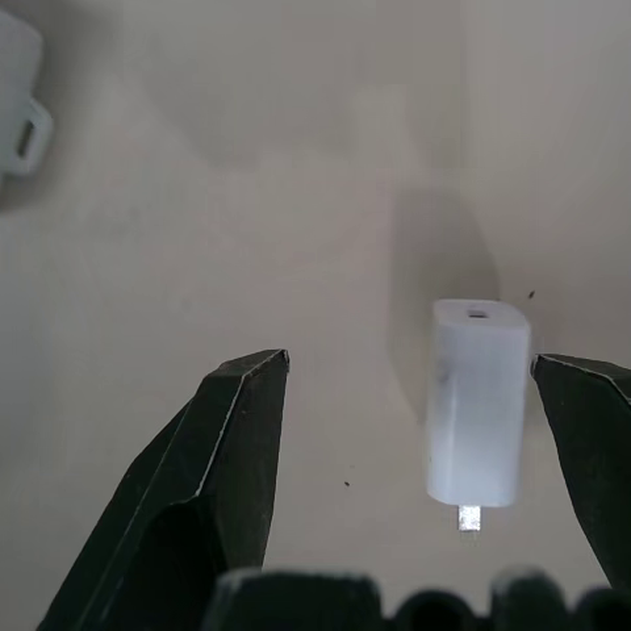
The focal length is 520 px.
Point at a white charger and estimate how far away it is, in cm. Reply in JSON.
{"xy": [483, 335], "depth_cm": 11.3}
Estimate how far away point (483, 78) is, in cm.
13.7
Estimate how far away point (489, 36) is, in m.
0.13
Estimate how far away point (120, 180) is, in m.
0.15
